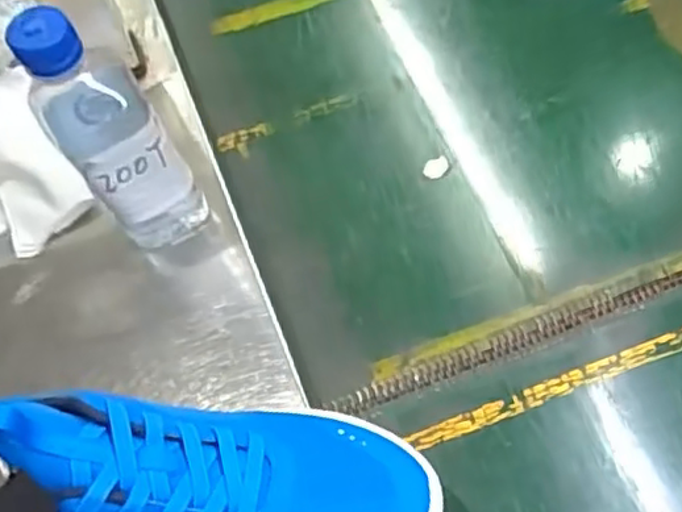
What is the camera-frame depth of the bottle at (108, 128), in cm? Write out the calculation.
Edges: (19, 12), (187, 239)
Real size across the line of sight ≈ 17.0 cm
Size in pixels = √((187 - 19)² + (239 - 12)²) = 282 px
Focal length ≈ 770 px
Distance = focal length · real size / size in pixels = 770 · 17.0 / 282 = 46.4 cm
